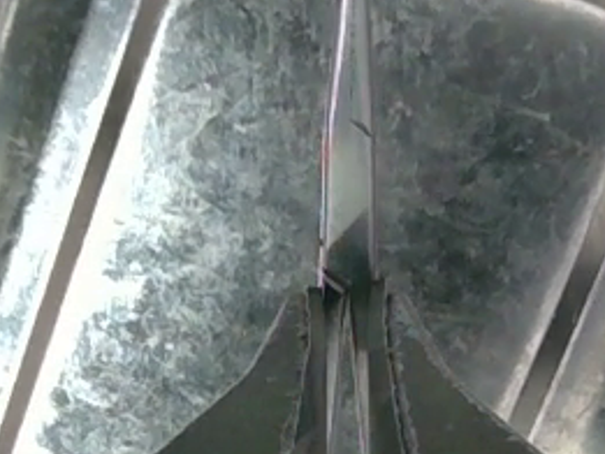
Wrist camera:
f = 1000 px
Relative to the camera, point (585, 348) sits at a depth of 18.7 cm.
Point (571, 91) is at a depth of 18.0 cm.
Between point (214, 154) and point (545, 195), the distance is 6.2 cm.
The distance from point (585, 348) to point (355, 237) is 6.8 cm.
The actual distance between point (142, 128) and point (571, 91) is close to 7.9 cm.
